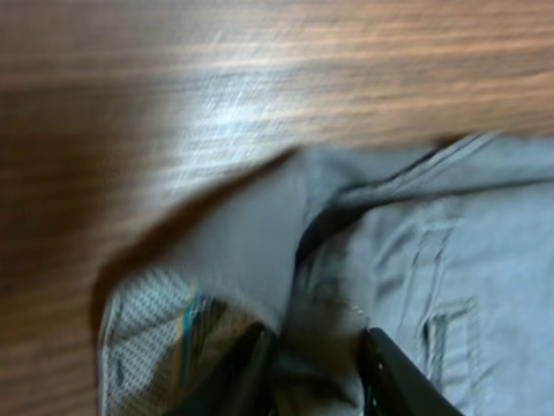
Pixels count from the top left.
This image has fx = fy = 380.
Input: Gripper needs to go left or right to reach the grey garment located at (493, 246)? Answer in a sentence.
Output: Relative to the gripper, the grey garment located at (493, 246) is on the right.
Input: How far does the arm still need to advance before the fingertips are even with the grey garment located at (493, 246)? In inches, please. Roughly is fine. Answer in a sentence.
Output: The gripper's remaining advance to be level with the grey garment located at (493, 246) is 2 inches.
